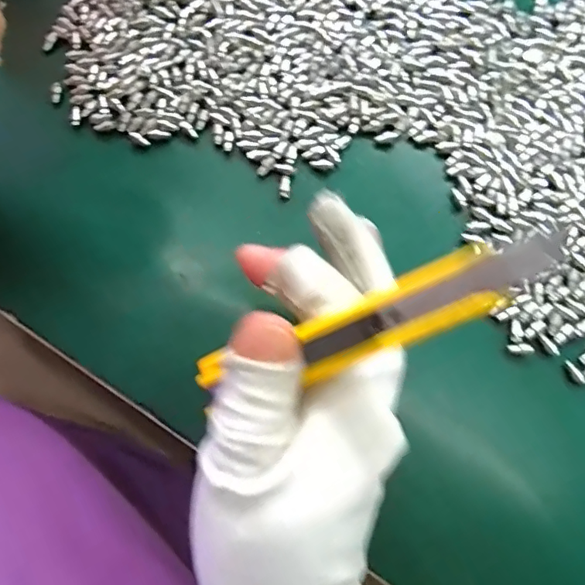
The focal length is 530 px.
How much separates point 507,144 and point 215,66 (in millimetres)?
145

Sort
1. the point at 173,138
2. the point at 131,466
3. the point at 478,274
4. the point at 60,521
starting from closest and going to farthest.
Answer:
1. the point at 478,274
2. the point at 60,521
3. the point at 173,138
4. the point at 131,466

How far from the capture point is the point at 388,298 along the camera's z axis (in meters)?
0.146

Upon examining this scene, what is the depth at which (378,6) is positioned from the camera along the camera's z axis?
0.268m

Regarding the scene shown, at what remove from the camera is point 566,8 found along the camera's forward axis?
0.873 ft

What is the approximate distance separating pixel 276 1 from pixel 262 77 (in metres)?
0.043

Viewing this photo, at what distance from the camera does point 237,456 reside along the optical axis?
152 millimetres

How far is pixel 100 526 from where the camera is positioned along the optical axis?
23.1 cm

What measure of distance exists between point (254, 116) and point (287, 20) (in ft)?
0.182

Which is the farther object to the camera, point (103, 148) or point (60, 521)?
point (103, 148)

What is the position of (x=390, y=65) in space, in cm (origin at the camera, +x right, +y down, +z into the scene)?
(4.8, -11.0, 25.9)

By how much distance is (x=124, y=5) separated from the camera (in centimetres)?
26.8

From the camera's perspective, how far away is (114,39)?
0.868 ft

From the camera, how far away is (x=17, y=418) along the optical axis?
0.850ft

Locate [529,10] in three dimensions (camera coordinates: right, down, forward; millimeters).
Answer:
(119, -141, 268)

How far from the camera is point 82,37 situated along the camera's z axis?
26.6 cm

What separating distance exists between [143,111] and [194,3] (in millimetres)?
64

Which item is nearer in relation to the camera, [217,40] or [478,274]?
[478,274]

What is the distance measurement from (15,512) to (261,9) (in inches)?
10.07

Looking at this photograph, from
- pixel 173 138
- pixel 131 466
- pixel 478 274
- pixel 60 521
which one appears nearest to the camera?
pixel 478 274

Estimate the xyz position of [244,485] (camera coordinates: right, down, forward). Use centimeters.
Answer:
(-1.4, 5.5, 15.1)

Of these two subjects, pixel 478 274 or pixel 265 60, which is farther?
pixel 265 60

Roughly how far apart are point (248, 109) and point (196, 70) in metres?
0.033
